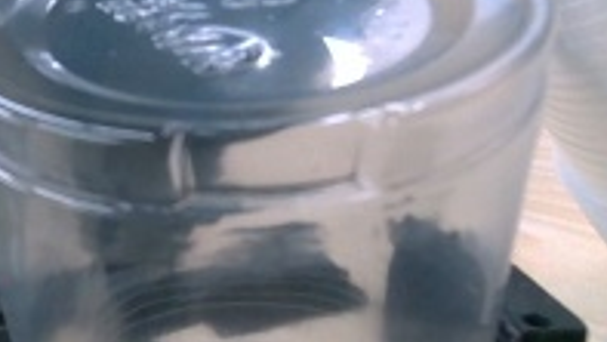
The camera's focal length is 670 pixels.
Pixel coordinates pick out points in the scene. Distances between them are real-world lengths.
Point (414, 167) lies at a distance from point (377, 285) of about 1 centimetre.
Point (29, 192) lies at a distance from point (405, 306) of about 4 centimetres.
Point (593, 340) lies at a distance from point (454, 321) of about 22 centimetres.
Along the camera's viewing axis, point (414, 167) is 6 centimetres out.
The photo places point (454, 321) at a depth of 7 centimetres.
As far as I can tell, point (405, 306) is 7 centimetres from the camera.
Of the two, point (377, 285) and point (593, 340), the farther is point (593, 340).
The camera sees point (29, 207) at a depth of 6 centimetres.
